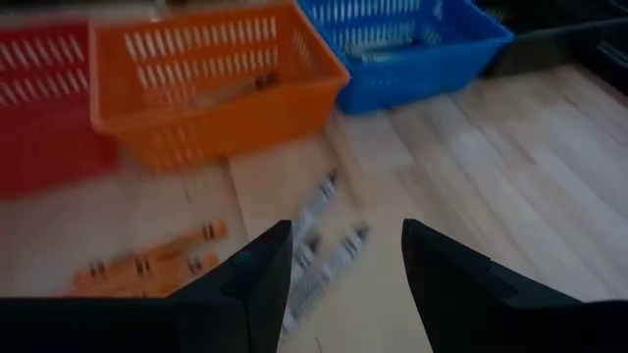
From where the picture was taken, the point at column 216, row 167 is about 22.8 centimeters away.
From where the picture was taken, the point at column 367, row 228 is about 20.7 centimeters away.
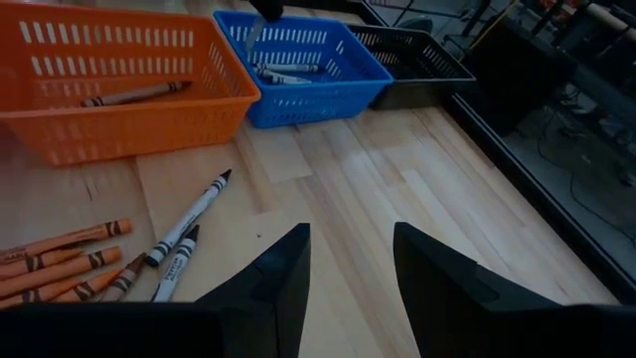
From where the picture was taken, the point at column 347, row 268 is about 24.2 centimeters away.
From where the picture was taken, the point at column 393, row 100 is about 38.1 centimeters away.
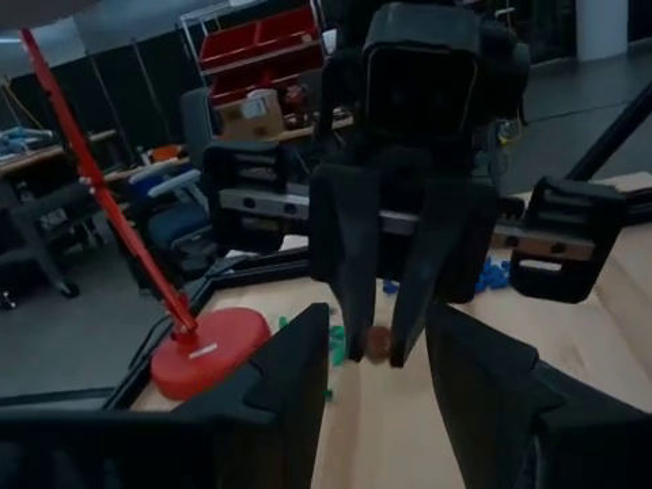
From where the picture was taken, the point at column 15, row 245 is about 337.9 centimeters away.
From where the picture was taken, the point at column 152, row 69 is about 436.2 centimeters away.
